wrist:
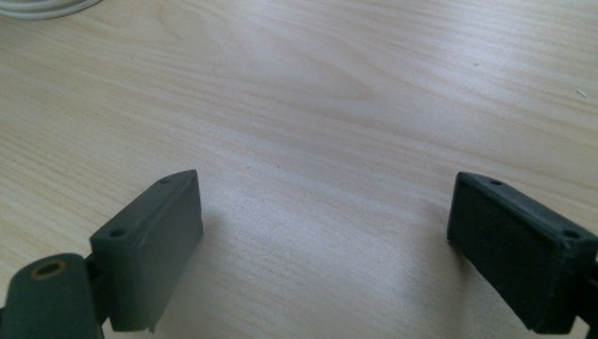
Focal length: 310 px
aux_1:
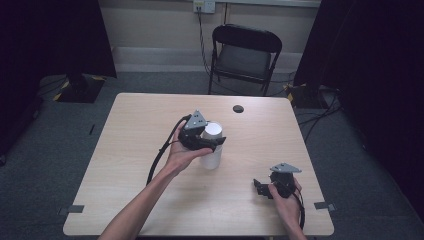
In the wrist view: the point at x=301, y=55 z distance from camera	0.14 m.
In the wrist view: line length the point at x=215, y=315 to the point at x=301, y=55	0.11 m.
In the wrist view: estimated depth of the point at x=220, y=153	0.12 m.
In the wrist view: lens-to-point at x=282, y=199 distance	0.11 m.
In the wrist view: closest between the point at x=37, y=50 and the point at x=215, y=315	The point at x=215, y=315.
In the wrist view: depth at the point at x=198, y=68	0.14 m.
